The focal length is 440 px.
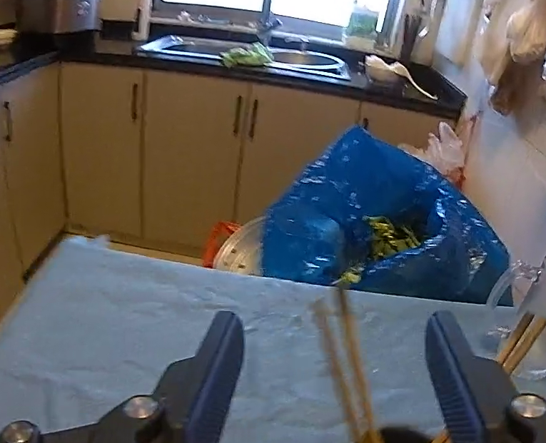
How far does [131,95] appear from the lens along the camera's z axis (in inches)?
56.01

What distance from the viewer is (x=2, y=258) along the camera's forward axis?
1260mm

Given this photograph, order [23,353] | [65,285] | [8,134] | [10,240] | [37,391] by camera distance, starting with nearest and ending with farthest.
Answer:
[37,391] < [23,353] < [65,285] < [8,134] < [10,240]

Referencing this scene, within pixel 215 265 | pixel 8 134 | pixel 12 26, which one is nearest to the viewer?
pixel 215 265

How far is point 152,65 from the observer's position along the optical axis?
1365 mm

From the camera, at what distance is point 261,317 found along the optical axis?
0.51 m

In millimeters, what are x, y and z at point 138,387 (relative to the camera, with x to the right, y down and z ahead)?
(-136, 161, 396)

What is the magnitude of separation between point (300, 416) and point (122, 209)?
142.9cm

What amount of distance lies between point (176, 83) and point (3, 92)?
57.7 cm

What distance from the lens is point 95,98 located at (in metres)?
1.44

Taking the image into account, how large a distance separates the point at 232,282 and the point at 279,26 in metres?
1.53

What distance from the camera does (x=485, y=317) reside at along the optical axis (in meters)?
0.55

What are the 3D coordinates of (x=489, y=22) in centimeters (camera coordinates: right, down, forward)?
(60.0, -57.1, 104.5)

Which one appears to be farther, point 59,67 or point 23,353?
point 59,67

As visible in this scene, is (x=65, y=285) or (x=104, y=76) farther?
(x=104, y=76)

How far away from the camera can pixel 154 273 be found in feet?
1.80

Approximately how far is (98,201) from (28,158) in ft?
1.25

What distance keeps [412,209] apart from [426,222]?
1.80 inches

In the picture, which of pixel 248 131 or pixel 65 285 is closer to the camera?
pixel 65 285

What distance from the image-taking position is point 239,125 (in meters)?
1.44

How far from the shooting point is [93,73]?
1389mm

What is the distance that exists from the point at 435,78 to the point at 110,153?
1282mm

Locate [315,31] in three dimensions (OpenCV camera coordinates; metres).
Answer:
(0.172, -0.854, 1.842)
